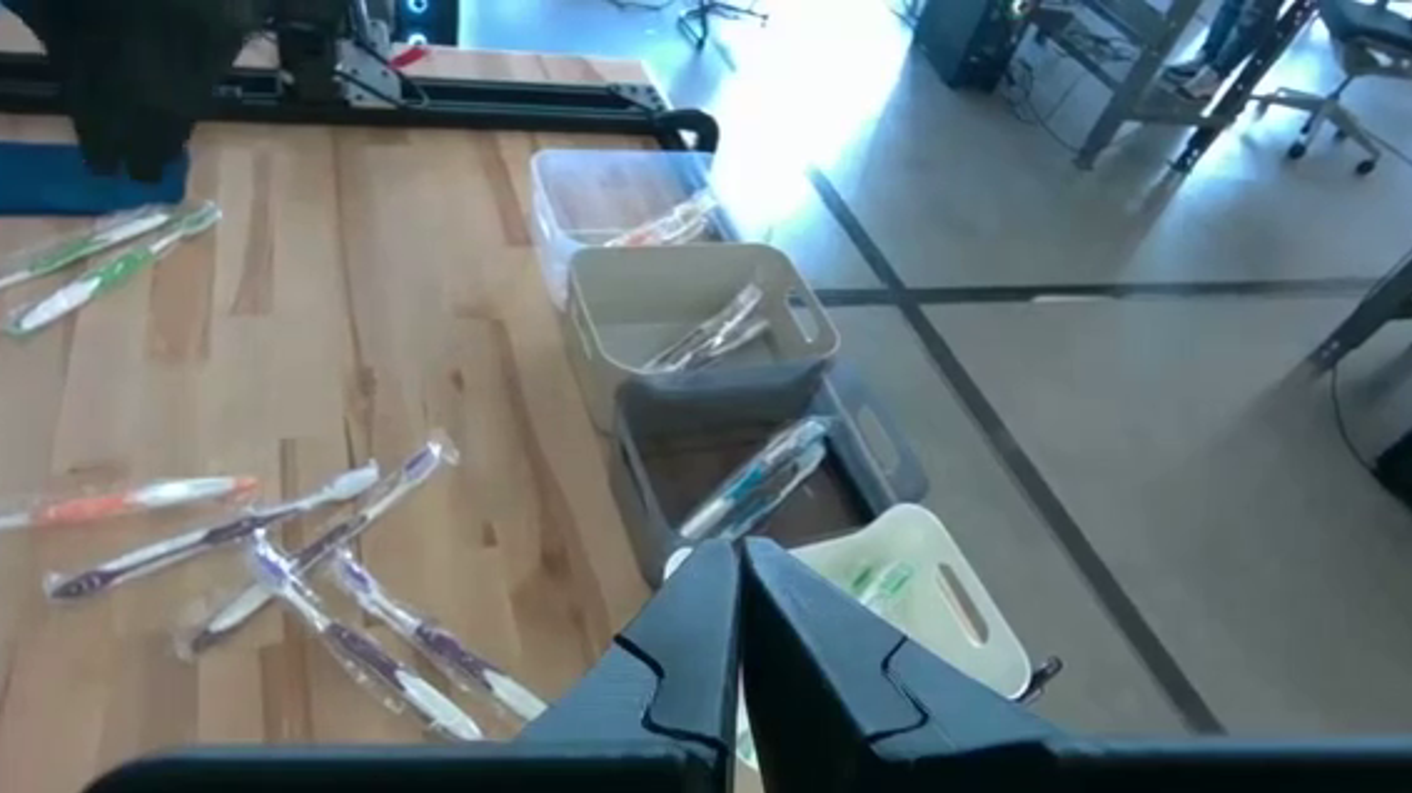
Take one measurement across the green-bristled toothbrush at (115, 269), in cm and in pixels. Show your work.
Physical size ≈ 18.3 cm
Edge pixels: (9, 330), (217, 212)
Size in the image = √((217 - 9)² + (330 - 212)²) = 239 px
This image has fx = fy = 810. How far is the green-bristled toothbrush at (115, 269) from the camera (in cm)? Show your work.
Distance = focal length · physical size / size in the image = 810 · 18.3 / 239 = 62.0 cm
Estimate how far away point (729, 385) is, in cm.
58.0
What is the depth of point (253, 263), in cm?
65.9
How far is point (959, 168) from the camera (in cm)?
296.5
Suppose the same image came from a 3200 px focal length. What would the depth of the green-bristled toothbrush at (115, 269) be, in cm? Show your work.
Distance = focal length · physical size / size in the image = 3200 · 18.3 / 239 = 245.0 cm
